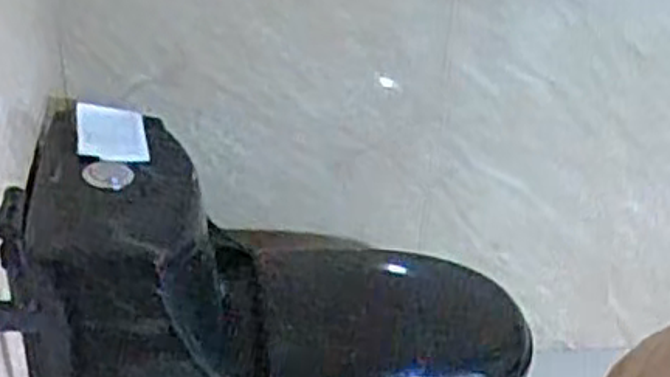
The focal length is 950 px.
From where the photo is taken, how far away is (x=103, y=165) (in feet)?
4.009

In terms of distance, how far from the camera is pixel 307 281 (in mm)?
1375

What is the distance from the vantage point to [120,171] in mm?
1223

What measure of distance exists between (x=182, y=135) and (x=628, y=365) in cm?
131.8

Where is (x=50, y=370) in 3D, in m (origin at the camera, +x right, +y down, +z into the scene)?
(-0.338, 0.217, 1.147)

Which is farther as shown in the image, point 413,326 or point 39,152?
point 413,326

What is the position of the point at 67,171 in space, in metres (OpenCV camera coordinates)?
(-0.325, -0.019, 1.193)

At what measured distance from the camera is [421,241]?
1.887 m

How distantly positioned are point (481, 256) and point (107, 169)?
819 millimetres

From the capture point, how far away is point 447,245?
5.973 ft

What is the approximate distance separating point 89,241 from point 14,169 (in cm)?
13.3

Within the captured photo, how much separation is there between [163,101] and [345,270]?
16.19 inches

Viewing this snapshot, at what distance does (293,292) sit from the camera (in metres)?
1.366

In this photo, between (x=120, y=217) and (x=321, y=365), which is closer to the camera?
(x=120, y=217)

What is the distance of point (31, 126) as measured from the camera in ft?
3.908

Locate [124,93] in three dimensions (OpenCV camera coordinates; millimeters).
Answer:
(-336, -150, 1573)

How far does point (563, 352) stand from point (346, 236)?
1.803ft

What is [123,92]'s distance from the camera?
5.159 feet

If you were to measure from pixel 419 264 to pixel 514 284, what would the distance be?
18.64 inches

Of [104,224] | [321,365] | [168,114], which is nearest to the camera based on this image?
[104,224]

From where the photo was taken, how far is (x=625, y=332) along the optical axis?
2.040m

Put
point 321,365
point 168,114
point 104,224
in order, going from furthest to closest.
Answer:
point 168,114 > point 321,365 > point 104,224

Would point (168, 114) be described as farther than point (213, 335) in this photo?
Yes
